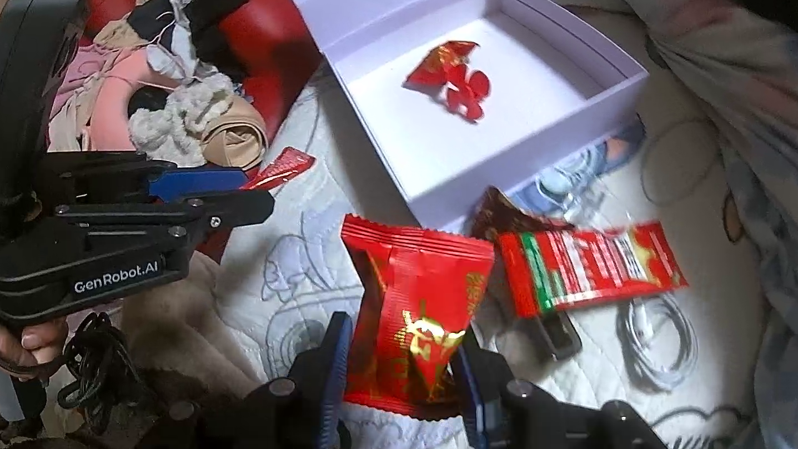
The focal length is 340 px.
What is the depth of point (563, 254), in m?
0.200
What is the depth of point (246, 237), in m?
0.309
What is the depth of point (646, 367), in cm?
17.2
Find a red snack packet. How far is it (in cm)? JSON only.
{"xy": [422, 278], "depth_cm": 10.5}
